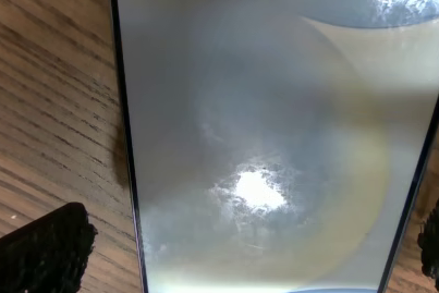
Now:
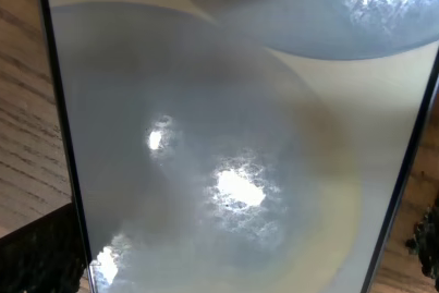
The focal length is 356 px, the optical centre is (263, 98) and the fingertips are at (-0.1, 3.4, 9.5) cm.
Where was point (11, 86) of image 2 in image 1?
[87, 58]
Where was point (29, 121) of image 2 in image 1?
[100, 91]
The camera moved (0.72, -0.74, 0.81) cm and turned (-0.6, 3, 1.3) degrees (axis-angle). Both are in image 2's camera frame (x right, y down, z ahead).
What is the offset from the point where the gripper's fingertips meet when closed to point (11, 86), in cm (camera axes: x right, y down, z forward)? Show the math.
Same point in image 1: (87, 58)
Lens distortion: small
With the camera's turn undone = (87, 58) rotated by (0.6, -3, -1.3) degrees = (62, 57)
Disparity in x = 62 − 11 = 51 px
Pixels from centre = 62 − 263 = -201 px
Depth = (focal length × move right − pixels from centre × move ahead) / disparity = (356 × 0.72 − (-201) × 0.81) / 51 = (256.32 − (-162.81)) / 51 = 419.13 / 51 = 8.2 cm
Right of the camera = (x − centre x) × depth / focal length = (11 − 263) × 8.2 / 356 = -5.8 cm
Down from the camera = (y − centre y) × depth / focal length = (86 − 98) × 8.2 / 356 = -0.3 cm
Offset = (right, down, depth) − fingertips = (-5.8, -0.3, 8.2) − (-0.1, 3.4, 9.5) = (-5.7, -3.7, -1.3) cm
Between the fingers? no
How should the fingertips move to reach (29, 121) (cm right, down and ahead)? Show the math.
Same point in image 1: (100, 91)
Lens distortion: small
With the camera's turn undone = (100, 91) rotated by (0.6, -3, -1.3) degrees = (77, 91)
Disparity in x = 77 − 29 = 48 px
Pixels from centre = 77 − 263 = -186 px
Depth = (focal length × move right − pixels from centre × move ahead) / disparity = (356 × 0.72 − (-186) × 0.81) / 48 = (256.32 − (-150.66)) / 48 = 406.98 / 48 = 8.5 cm
Right of the camera = (x − centre x) × depth / focal length = (29 − 263) × 8.5 / 356 = -5.6 cm
Down from the camera = (y − centre y) × depth / focal length = (121 − 98) × 8.5 / 356 = 0.5 cm
Offset = (right, down, depth) − fingertips = (-5.6, 0.5, 8.5) − (-0.1, 3.4, 9.5) = (-5.5, -2.9, -1.0) cm
Between the fingers? no
